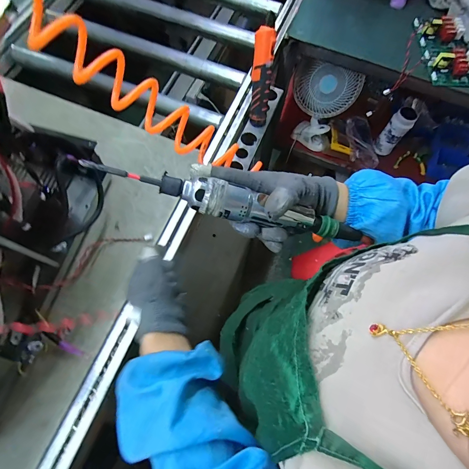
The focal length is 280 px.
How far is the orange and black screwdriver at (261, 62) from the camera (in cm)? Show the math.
Edges: (268, 12), (262, 126)
Physical span parallel to the image plane ≈ 25.5 cm
Apparent span = √((268 − 262)² + (126 − 12)²) = 114 px
Depth = focal length × physical span / apparent span = 280 × 25.5 / 114 = 62.6 cm
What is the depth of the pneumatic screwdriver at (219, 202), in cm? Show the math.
Edges: (81, 165), (360, 232)
Physical span parallel to the image plane ≈ 32.4 cm
Apparent span = √((360 − 81)² + (232 − 165)²) = 287 px
Depth = focal length × physical span / apparent span = 280 × 32.4 / 287 = 31.6 cm
